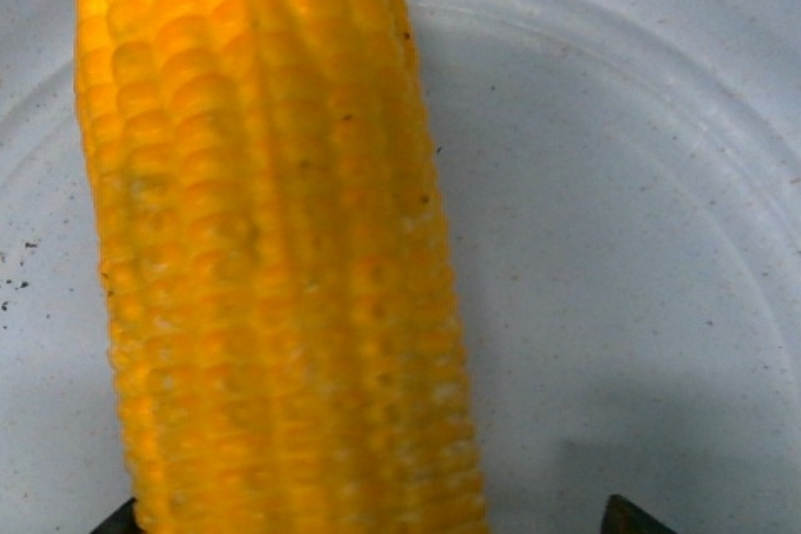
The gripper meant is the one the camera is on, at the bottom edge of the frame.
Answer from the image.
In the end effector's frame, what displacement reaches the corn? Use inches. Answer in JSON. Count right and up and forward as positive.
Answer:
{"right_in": -0.4, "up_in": 1.3, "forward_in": -0.4}
